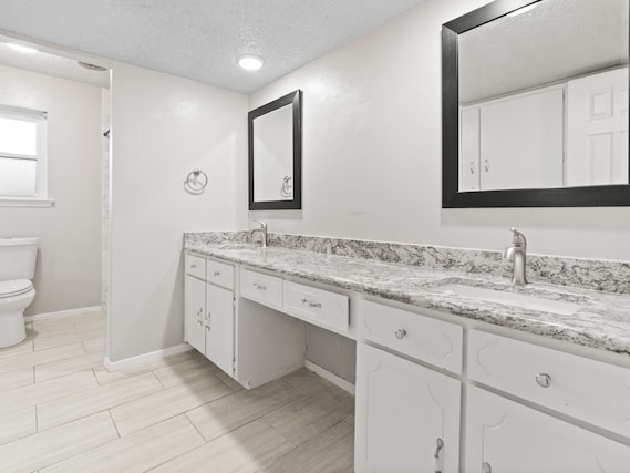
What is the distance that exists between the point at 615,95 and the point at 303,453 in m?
1.84

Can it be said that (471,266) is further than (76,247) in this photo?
No

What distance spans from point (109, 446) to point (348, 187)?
70.1 inches

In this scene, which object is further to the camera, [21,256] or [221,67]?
[21,256]

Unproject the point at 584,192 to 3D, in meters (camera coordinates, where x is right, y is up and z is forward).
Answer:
(0.95, 0.16, 1.21)

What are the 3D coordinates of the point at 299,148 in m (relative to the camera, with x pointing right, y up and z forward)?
(-0.11, 0.61, 2.38)

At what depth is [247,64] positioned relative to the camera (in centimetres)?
227

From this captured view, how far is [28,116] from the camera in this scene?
3140 millimetres

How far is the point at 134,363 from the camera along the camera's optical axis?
7.83 ft

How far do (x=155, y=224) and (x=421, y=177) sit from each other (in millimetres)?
1865

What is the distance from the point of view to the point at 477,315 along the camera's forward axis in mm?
897

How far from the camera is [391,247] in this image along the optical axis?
1801 mm

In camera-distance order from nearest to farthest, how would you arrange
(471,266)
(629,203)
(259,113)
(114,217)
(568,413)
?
(568,413) < (629,203) < (471,266) < (114,217) < (259,113)

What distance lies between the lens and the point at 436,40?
1.62m

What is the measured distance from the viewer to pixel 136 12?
174 centimetres

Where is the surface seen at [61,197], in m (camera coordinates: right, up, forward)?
(-2.47, 0.38, 3.28)

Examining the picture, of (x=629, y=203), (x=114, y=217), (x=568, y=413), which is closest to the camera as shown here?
(x=568, y=413)

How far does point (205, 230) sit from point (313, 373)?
1.37m

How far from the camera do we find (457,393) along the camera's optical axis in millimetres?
965

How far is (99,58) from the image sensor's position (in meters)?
2.21

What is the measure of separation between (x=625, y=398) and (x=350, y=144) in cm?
166

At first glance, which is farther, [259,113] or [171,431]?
[259,113]

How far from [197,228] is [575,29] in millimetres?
2446
